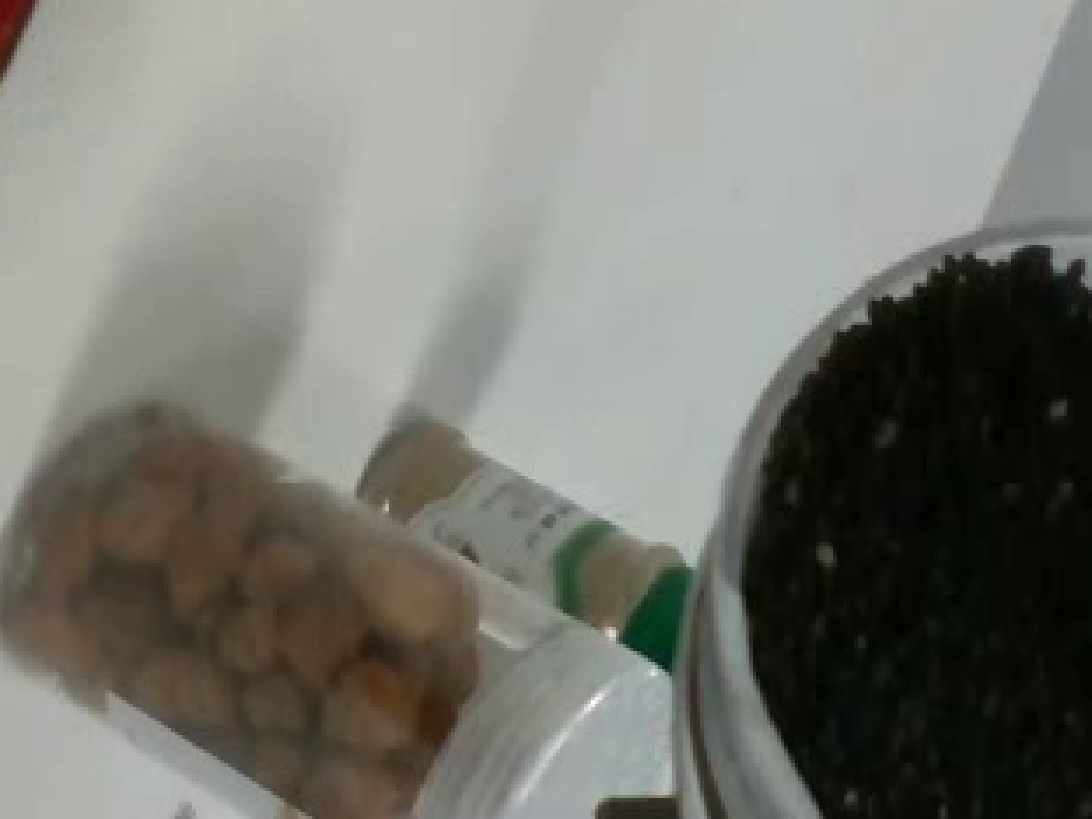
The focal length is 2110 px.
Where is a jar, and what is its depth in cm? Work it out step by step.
Location: (372, 694)
Endpoints: (241, 808), (410, 538)
Size in pixels = √((410 - 241)² + (808 - 538)²) = 319 px
Real size ≈ 6.0 cm
Distance = focal length × real size / size in pixels = 2110 × 6.0 / 319 = 39.7 cm
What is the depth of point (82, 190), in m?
0.380
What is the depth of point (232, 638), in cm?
39.0
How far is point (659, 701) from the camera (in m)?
0.397
